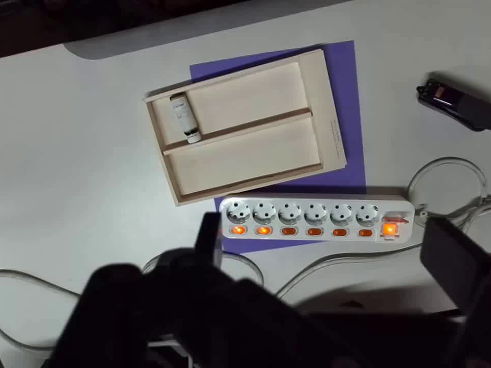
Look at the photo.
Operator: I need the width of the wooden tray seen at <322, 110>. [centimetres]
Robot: 18.6
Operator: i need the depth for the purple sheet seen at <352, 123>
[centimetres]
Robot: 60.4
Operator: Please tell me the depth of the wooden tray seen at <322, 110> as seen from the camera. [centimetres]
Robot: 58.7
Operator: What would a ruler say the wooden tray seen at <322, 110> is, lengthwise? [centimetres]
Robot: 28.8
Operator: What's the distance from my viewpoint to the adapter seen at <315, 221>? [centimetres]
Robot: 61.9
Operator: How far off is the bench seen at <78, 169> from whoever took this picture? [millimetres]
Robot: 623
